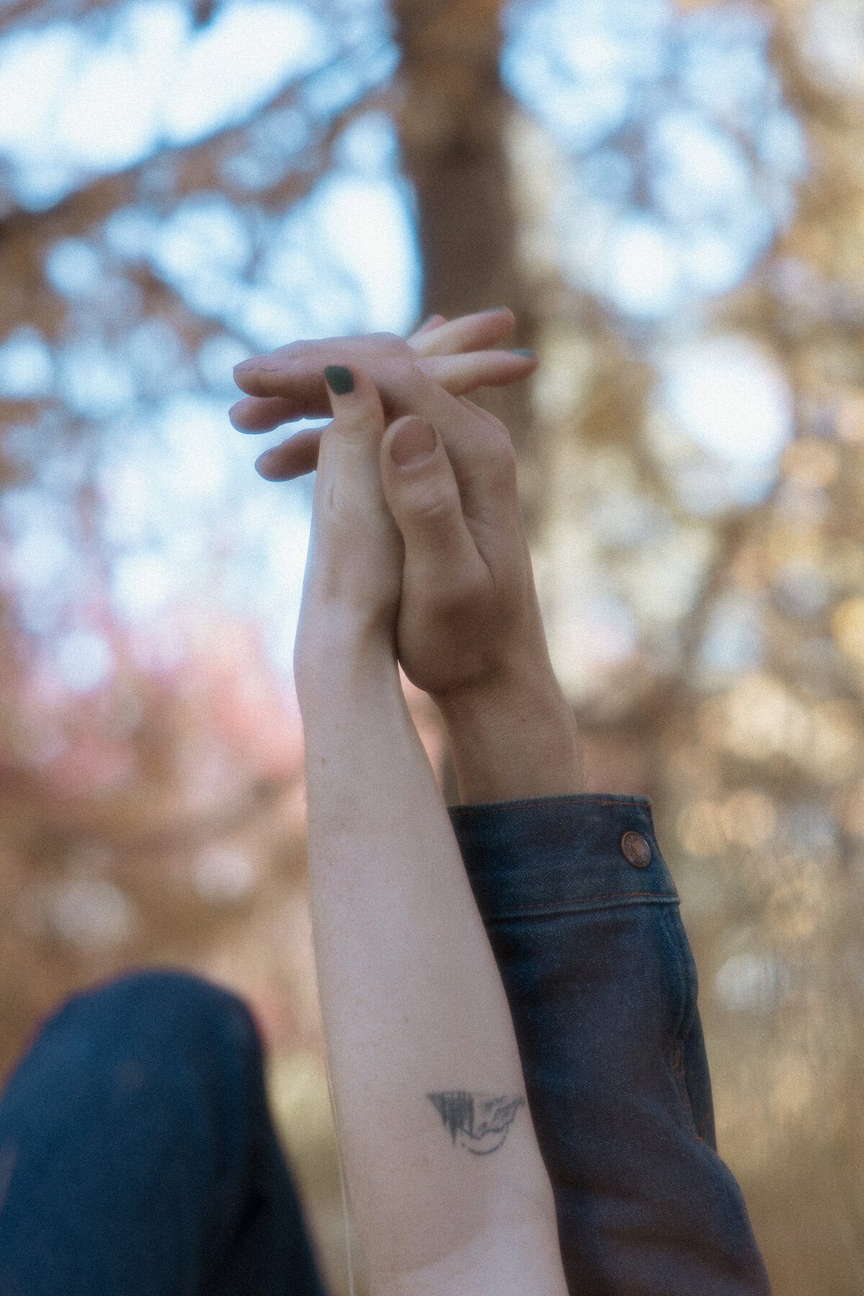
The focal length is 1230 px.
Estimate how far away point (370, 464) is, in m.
0.55
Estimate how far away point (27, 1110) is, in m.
0.45
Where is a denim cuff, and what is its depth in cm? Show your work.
Location: (561, 856)
Opposite edges: (460, 848), (662, 858)
Size in pixels = √((662 - 460)² + (858 - 848)²) = 202 px
True size ≈ 9.0 cm
Depth = focal length × true size / size in pixels = 1230 × 9.0 / 202 = 54.8 cm
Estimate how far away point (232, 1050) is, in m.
0.49
